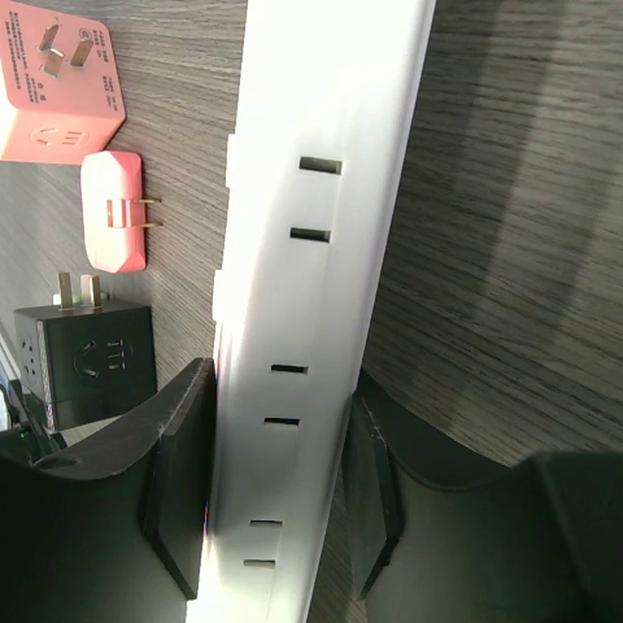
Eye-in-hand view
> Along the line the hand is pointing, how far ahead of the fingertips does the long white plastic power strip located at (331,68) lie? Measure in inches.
0.3 in
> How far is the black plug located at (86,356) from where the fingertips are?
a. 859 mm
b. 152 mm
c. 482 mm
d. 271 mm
b. 152 mm
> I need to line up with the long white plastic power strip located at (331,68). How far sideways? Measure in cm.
right by 1.0 cm
